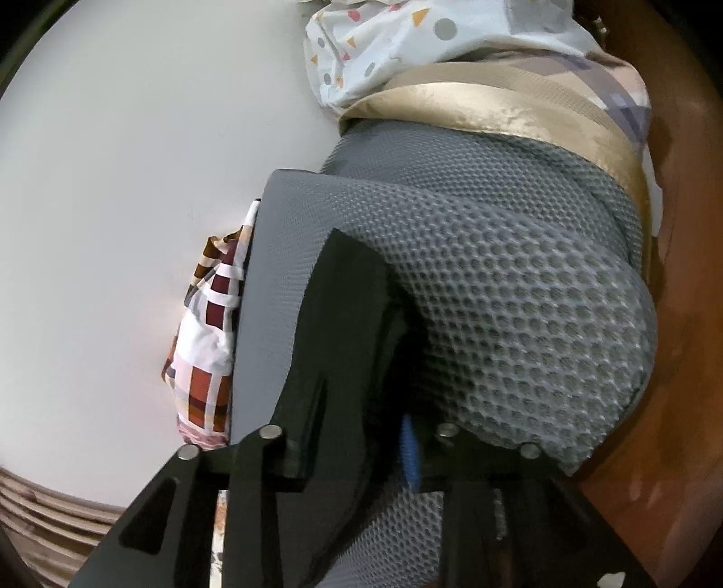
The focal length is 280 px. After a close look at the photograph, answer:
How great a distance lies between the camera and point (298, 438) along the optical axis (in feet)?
0.255

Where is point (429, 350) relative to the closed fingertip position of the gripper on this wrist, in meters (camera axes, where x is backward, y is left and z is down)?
(0.019, -0.025, -0.020)

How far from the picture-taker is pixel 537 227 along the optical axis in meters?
0.075

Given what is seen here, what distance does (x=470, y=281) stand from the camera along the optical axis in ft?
0.321

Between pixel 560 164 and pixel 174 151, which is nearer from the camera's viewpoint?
pixel 560 164

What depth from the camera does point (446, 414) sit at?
0.321 ft

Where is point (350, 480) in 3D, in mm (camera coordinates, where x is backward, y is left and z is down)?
(-86, 5, 61)

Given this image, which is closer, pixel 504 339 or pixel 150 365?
pixel 504 339

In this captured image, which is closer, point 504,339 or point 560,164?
point 504,339

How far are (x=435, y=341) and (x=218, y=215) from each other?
63.1 centimetres

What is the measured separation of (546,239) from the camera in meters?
0.072

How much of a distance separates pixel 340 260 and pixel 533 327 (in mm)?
111

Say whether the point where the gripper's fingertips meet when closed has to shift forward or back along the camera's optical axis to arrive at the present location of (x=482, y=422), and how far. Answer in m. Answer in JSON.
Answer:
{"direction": "back", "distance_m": 0.045}

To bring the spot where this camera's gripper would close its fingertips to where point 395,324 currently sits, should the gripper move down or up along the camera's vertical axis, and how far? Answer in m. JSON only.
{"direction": "up", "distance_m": 0.030}

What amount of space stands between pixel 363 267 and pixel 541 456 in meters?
0.114

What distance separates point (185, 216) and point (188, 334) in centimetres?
27.1

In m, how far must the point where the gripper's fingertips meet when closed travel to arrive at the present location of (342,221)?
0.111

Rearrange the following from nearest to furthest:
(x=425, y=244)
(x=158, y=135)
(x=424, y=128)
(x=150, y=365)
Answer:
(x=425, y=244), (x=424, y=128), (x=158, y=135), (x=150, y=365)

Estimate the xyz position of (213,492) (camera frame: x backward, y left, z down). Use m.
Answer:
(-0.061, 0.044, 0.054)

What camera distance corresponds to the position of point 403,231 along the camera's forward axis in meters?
0.131

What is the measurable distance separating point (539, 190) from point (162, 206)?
693 mm

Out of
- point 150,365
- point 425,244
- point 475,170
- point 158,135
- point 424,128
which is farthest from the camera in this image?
point 150,365

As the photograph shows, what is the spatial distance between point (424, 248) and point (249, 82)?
0.652 metres

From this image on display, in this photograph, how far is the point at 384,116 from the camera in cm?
24.0

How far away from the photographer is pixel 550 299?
70 mm

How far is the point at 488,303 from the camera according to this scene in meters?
0.089

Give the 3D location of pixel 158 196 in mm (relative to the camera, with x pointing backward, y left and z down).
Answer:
(-477, 471, -259)
